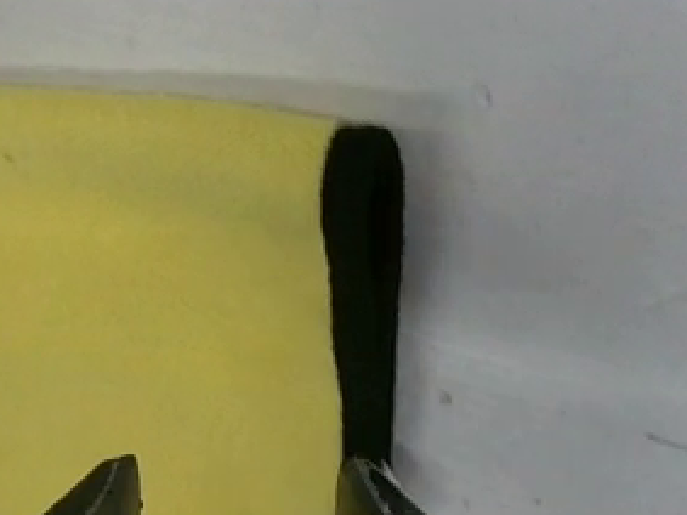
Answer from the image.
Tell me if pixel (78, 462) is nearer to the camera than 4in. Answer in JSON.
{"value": false}
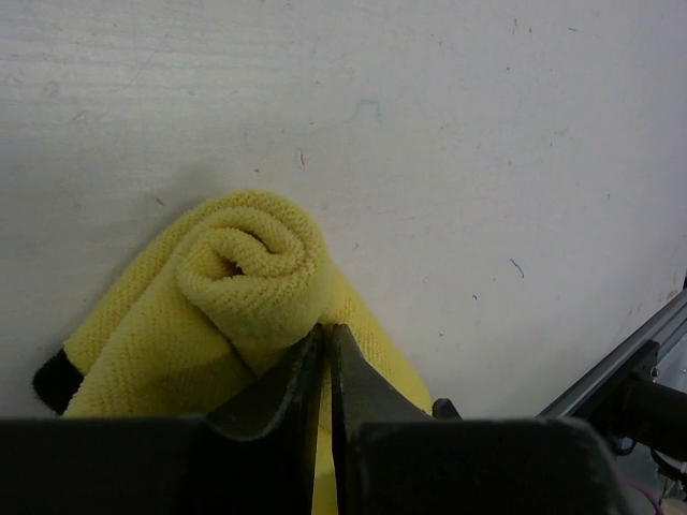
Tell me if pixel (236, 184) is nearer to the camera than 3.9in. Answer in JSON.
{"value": false}
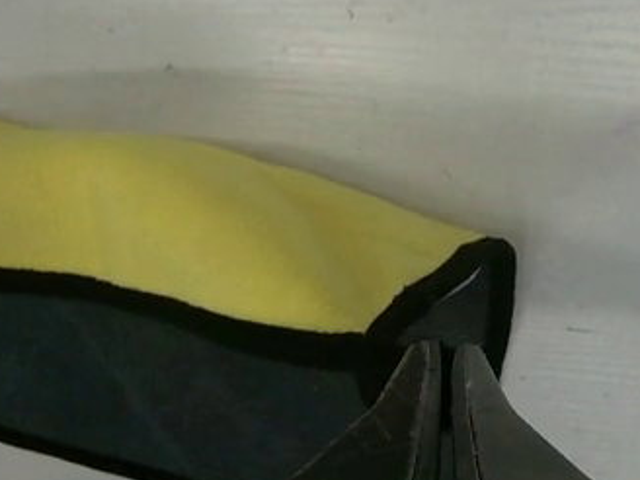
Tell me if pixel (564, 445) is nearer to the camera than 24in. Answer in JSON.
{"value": true}
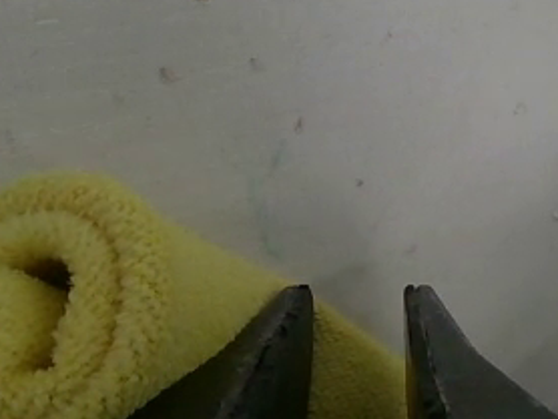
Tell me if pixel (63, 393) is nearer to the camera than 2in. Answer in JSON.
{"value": false}
